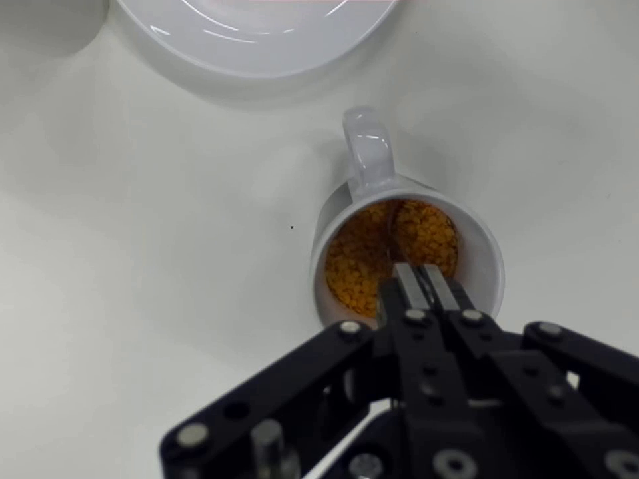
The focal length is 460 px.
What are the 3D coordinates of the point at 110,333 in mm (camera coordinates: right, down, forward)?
(-146, 66, 323)

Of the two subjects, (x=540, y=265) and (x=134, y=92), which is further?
(x=540, y=265)

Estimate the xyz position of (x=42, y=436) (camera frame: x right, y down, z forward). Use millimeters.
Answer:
(-205, 146, 343)

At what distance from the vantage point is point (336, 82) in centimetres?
28.1

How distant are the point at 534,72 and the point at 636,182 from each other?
0.100 metres

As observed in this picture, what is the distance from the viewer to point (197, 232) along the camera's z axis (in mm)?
305

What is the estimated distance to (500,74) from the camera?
27.9 cm

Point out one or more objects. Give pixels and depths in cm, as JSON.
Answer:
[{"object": "thin utensil", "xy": [392, 231], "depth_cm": 24.5}]

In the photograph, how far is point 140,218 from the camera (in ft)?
0.995

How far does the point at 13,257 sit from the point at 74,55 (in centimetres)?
14.0

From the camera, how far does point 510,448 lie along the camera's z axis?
8.3 centimetres

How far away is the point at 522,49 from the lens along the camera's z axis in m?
0.275

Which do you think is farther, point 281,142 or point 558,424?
point 281,142

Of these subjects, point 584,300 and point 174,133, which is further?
point 584,300

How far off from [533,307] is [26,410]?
37.3 centimetres

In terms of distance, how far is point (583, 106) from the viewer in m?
0.282

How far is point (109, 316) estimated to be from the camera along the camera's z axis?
1.050ft

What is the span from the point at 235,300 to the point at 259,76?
14.8 centimetres
